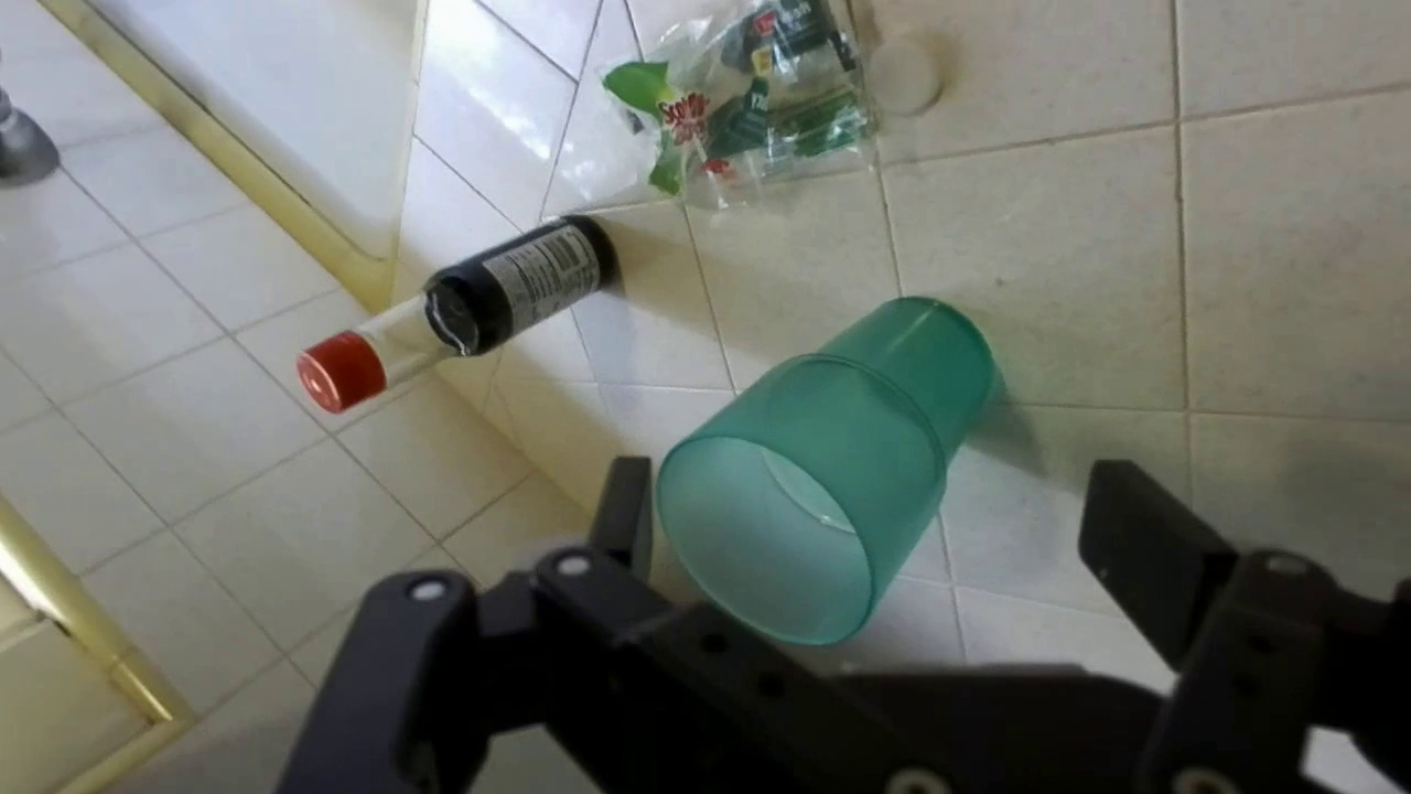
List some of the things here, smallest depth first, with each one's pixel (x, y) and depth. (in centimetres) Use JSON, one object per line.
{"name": "white round cap", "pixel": [903, 78], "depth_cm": 30.6}
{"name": "clear plastic bag", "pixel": [734, 100], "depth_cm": 33.3}
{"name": "teal plastic cup", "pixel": [796, 506], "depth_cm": 33.8}
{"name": "bottle with red cap", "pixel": [472, 307], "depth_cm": 38.4}

